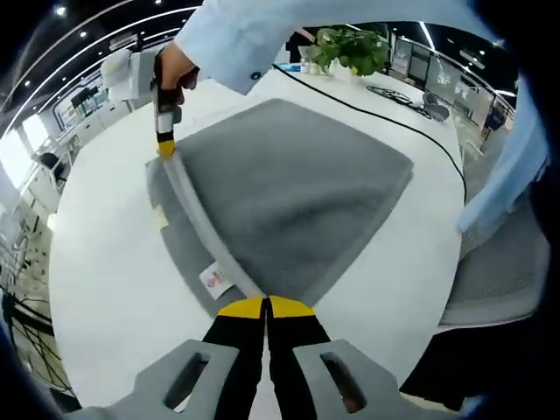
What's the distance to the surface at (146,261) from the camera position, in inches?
Close to 6.7 inches.
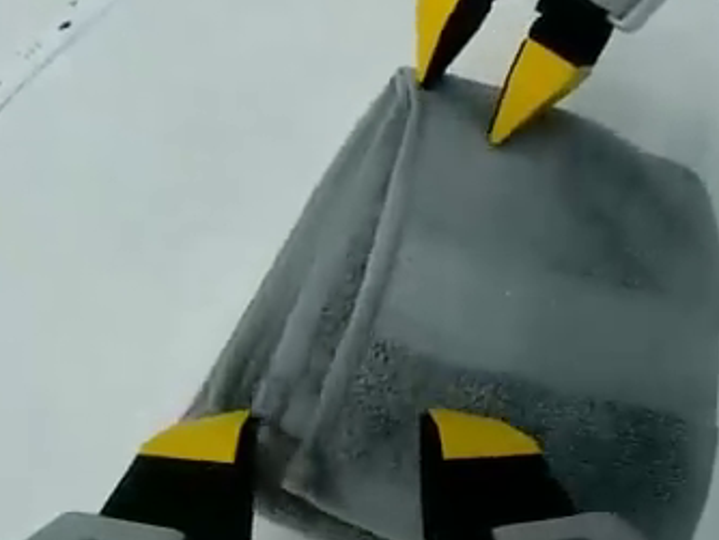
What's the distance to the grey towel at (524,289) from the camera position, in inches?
Close to 5.9 inches.
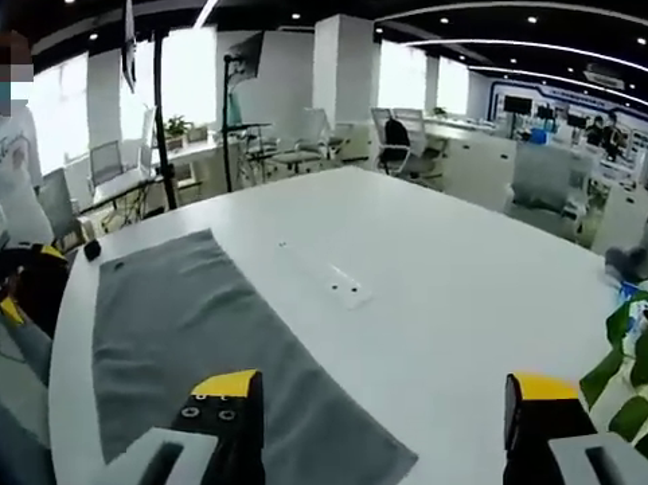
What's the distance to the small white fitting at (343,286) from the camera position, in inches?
Close to 19.2 inches.
